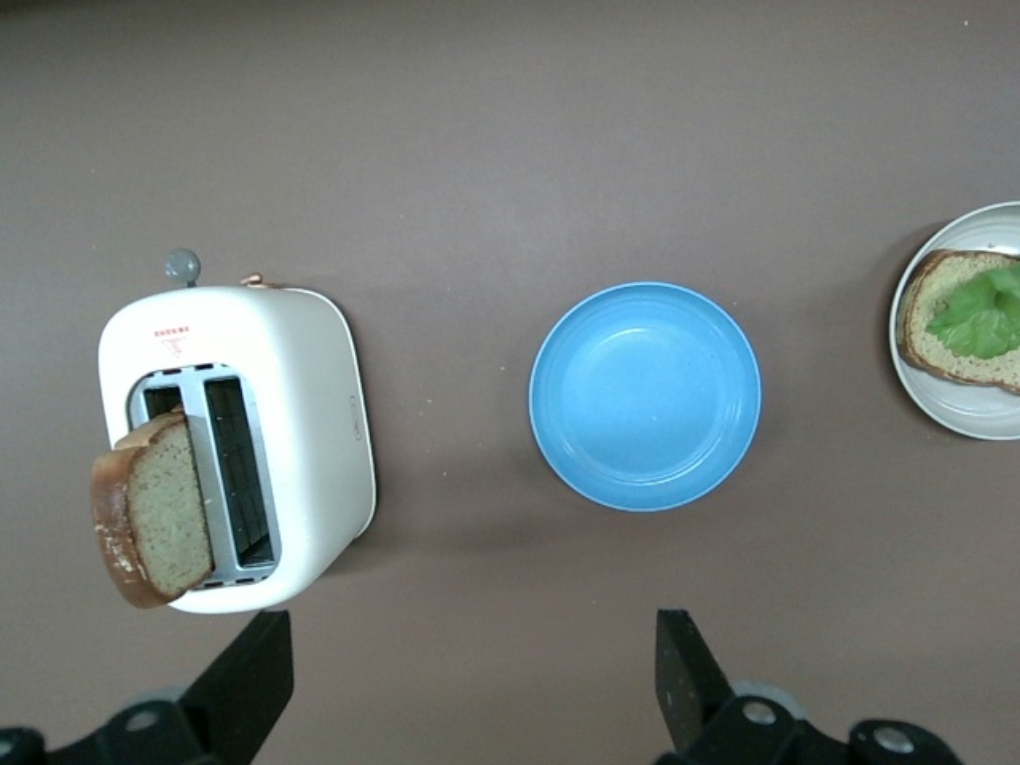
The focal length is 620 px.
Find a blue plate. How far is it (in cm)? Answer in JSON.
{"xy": [646, 381], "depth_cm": 54.5}
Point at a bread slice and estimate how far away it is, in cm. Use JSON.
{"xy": [147, 494], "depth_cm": 35.6}
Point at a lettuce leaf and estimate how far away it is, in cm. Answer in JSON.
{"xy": [976, 322], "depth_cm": 50.3}
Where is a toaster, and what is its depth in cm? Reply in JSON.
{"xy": [257, 359], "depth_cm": 39.9}
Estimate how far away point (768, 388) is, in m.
0.548
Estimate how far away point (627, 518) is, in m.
0.566
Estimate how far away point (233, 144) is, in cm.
53.9
